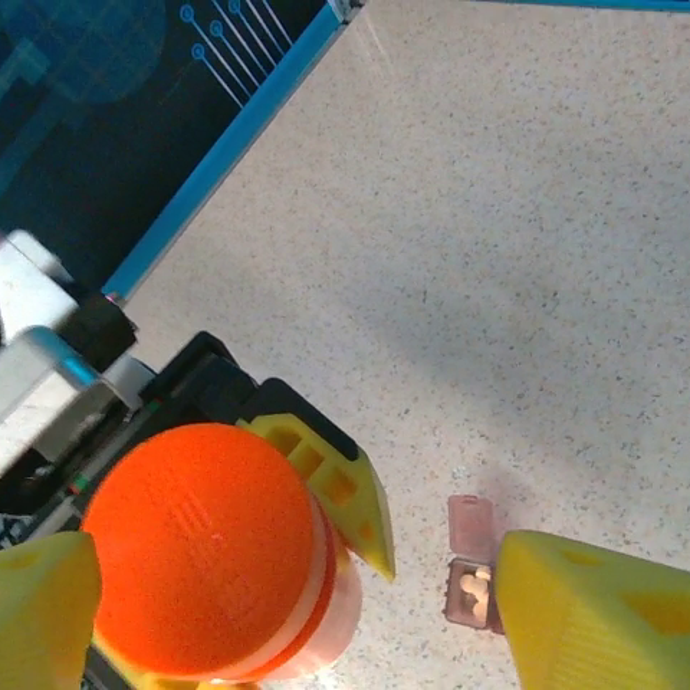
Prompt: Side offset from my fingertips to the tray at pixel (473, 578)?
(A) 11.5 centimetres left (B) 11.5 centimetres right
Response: B

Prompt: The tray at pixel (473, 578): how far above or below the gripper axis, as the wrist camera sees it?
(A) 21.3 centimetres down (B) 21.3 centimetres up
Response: A

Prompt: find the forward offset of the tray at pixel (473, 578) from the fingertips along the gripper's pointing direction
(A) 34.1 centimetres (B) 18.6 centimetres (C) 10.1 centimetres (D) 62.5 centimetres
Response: B

